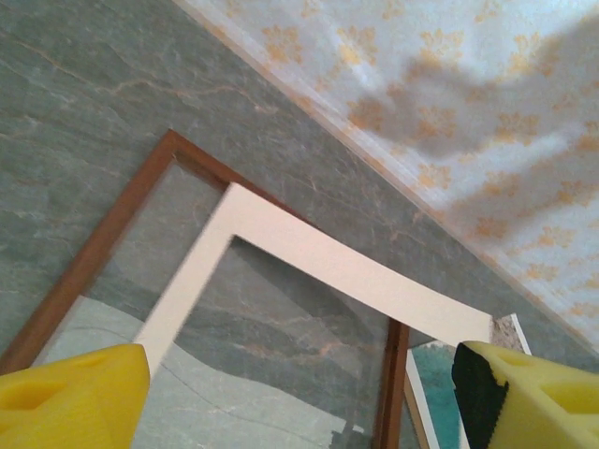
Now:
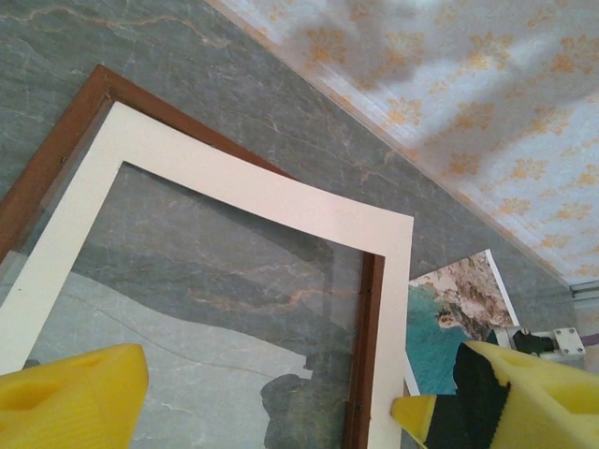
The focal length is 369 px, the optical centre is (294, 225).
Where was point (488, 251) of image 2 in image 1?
[514, 315]
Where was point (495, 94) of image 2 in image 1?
[522, 166]
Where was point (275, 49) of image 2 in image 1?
[317, 115]
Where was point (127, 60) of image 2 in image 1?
[191, 124]
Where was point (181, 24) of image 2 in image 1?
[237, 94]
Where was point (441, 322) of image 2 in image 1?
hidden
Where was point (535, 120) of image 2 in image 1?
[562, 192]
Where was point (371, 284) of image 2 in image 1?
[397, 342]
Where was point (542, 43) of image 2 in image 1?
[567, 124]
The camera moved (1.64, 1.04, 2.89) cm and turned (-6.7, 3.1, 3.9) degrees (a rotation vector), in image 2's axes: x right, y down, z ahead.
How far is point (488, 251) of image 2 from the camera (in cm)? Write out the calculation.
Same point in image 1: (514, 315)
Lens distortion: small
With the camera's turn undone = (514, 315) rotated by (6.7, -3.1, -3.9) degrees = (488, 255)
Parallax in y = 255 - 251 = 4 px, too small to triangulate
Estimated depth ~ 60.3 cm
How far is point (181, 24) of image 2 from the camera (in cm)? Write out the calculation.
Same point in image 1: (237, 94)
Lens distortion: small
With the camera's turn undone = (237, 94) rotated by (6.7, -3.1, -3.9) degrees = (202, 47)
Parallax in y = 47 - 24 = 23 px
Pixels from centre = 47 - 225 = -178 px
Depth = (focal length * move down - pixels from centre * move ahead) / parallax = (369 * 1.04 - (-178) * 2.89) / 23 = (383.76 - (-514.42)) / 23 = 898.18 / 23 = 39.1 cm
